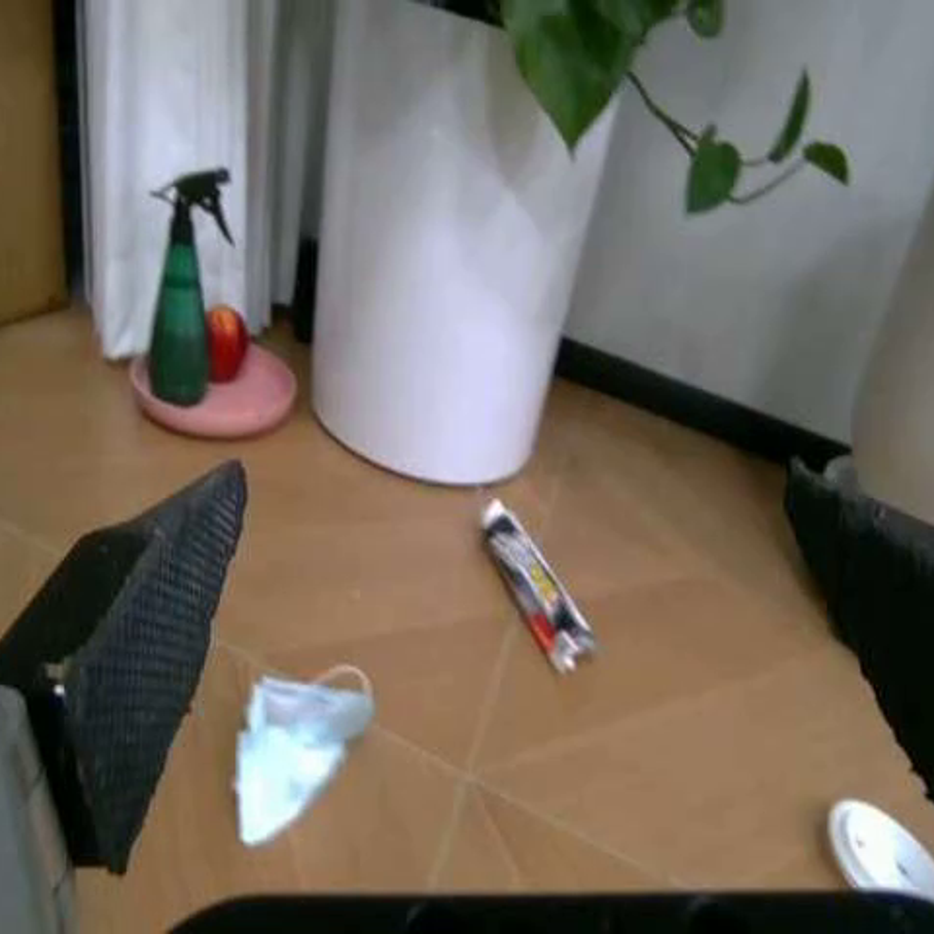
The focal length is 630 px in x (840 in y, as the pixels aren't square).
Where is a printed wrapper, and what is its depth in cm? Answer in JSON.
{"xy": [536, 588], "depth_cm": 67.1}
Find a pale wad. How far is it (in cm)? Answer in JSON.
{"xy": [298, 738], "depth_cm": 47.5}
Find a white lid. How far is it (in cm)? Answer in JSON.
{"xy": [884, 851], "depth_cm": 53.1}
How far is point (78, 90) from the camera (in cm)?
89.3
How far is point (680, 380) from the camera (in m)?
1.19
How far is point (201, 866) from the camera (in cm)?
41.8
